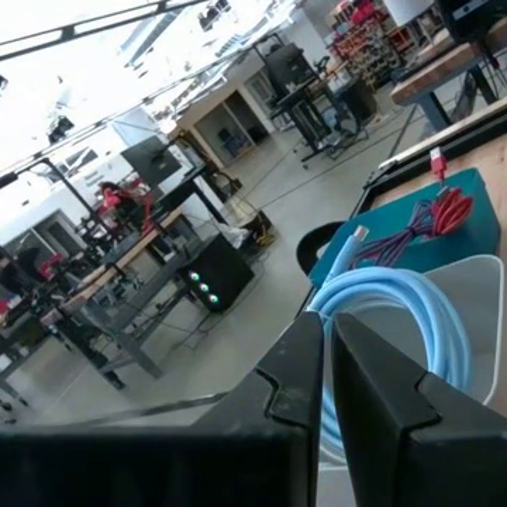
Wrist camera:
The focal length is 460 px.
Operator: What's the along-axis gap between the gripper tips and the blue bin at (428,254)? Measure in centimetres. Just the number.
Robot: 29.7
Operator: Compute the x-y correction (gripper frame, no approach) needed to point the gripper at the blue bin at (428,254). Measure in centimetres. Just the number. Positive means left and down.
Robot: [-11.3, 8.4]
